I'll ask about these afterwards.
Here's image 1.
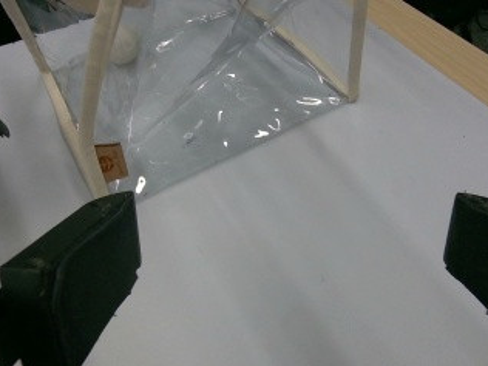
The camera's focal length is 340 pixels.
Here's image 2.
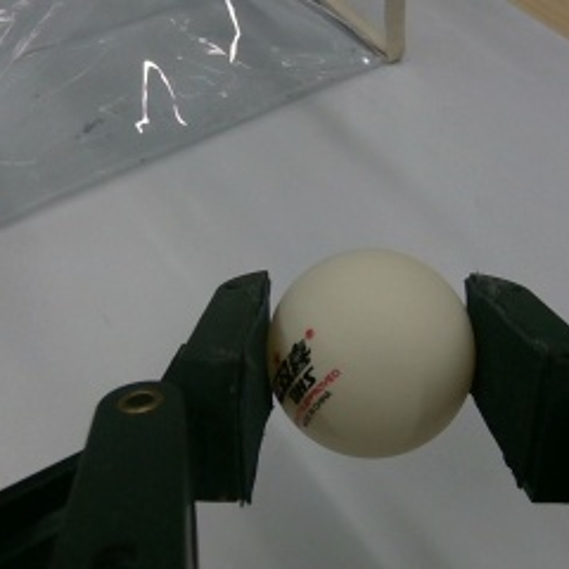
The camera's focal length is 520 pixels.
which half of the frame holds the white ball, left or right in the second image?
right
